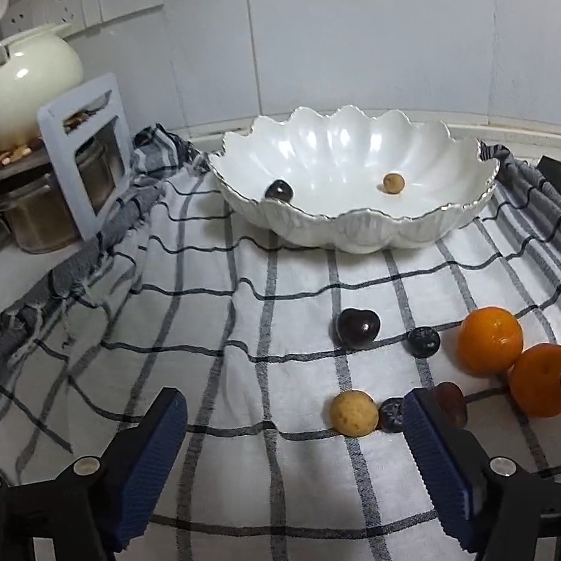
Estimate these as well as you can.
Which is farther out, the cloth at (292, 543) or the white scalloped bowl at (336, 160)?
the white scalloped bowl
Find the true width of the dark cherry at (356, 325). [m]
about 0.030 metres
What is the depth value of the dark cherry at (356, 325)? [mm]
about 236 millimetres
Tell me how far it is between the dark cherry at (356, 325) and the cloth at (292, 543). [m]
about 0.138 metres
